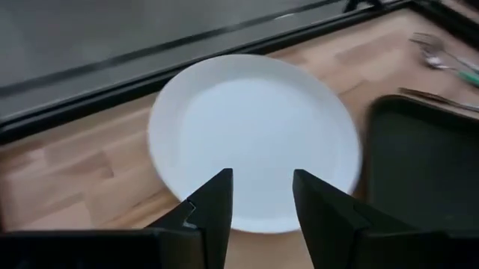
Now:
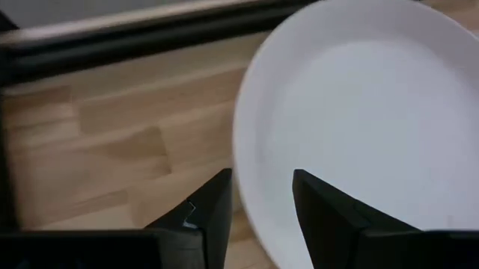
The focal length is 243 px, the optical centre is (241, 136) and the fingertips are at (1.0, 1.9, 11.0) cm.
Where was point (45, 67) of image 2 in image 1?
[23, 129]
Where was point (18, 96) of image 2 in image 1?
[5, 151]
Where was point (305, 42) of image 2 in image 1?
[194, 85]
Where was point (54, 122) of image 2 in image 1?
[30, 162]
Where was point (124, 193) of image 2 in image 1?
[81, 194]
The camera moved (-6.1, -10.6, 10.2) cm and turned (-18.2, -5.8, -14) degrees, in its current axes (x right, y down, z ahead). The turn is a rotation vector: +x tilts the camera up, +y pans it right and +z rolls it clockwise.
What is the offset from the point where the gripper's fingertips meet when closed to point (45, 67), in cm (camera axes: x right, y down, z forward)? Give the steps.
In image 1: (23, 129)
Lens distortion: small
With the camera's turn undone = (23, 129) rotated by (18.2, 5.8, 14) degrees = (63, 1)
Shift in y = 1 − 67 = -66 px
Pixels from centre = 1 − 136 = -135 px
Depth = (focal length × move down − pixels from centre × move ahead) / shift = (243 × (-10.6) − (-135) × 10.2) / (-66) = (-2575.8 − (-1377)) / (-66) = -1198.8 / (-66) = 18.2 cm
Right of the camera ≈ -14.9 cm
Down from the camera ≈ -5.3 cm
Offset = (right, down, depth) − fingertips = (-14.9, -5.3, 18.2) − (1.0, 1.9, 11.0) = (-15.9, -7.2, 7.2) cm
Is that point where the fingertips would close? no
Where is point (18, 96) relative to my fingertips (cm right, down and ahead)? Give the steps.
In image 1: (5, 151)
Lens distortion: small
With the camera's turn undone = (5, 151) rotated by (18.2, 5.8, 14) degrees = (48, 21)
Shift in y = 21 − 96 = -75 px
Pixels from centre = 21 − 136 = -115 px
Depth = (focal length × move down − pixels from centre × move ahead) / shift = (243 × (-10.6) − (-115) × 10.2) / (-75) = (-2575.8 − (-1173)) / (-75) = -1402.8 / (-75) = 18.7 cm
Right of the camera ≈ -17.4 cm
Down from the camera ≈ -3.2 cm
Offset = (right, down, depth) − fingertips = (-17.4, -3.2, 18.7) − (1.0, 1.9, 11.0) = (-18.4, -5.1, 7.7) cm
Is that point where the fingertips would close? no
